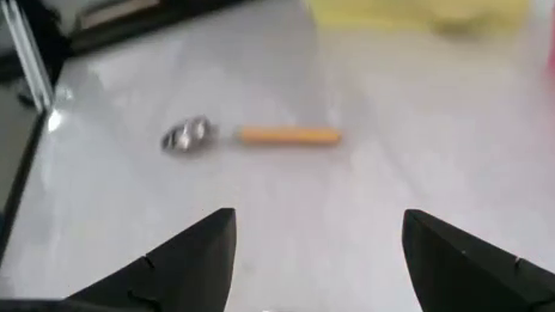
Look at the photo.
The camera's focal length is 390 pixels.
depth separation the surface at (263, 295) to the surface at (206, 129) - 12.1 cm.
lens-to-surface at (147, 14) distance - 61.0 cm.
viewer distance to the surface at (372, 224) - 30.2 cm.
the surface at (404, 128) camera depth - 35.8 cm.
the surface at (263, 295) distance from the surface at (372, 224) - 10.0 cm.
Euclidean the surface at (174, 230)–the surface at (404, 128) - 22.9 cm.
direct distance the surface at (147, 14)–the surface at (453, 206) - 53.0 cm.
